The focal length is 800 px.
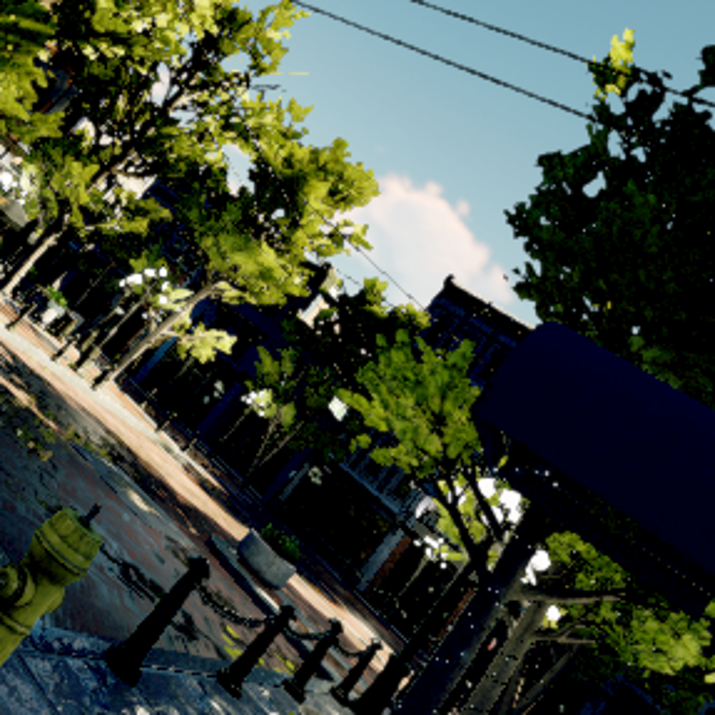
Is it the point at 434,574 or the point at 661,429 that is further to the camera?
the point at 434,574

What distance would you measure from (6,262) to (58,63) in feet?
22.8

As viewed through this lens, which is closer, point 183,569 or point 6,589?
point 6,589

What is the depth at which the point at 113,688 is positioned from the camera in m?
5.28

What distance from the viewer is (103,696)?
506cm

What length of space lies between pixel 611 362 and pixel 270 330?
3682 centimetres

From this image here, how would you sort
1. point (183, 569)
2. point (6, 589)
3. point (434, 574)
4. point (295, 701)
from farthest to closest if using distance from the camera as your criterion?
point (434, 574), point (183, 569), point (295, 701), point (6, 589)

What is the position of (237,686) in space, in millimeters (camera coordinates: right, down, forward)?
(-1089, 2701, 7392)

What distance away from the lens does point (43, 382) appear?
1575 cm

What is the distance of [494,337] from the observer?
4031 cm

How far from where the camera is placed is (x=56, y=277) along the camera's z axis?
51.0m

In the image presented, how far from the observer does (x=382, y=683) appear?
11258mm

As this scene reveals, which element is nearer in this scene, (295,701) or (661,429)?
(661,429)

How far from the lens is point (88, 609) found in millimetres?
6644

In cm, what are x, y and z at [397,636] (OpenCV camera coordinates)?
(111, 968, 3210)

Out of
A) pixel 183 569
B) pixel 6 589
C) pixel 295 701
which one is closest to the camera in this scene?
pixel 6 589

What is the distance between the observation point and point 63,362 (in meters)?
21.1

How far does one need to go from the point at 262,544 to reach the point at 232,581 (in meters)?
1.19

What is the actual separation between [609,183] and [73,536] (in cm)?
837

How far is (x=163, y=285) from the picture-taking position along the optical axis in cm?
2132

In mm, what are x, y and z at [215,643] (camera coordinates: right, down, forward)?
(-1589, 2934, 9104)

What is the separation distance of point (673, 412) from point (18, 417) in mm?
8229

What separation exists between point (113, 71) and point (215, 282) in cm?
758
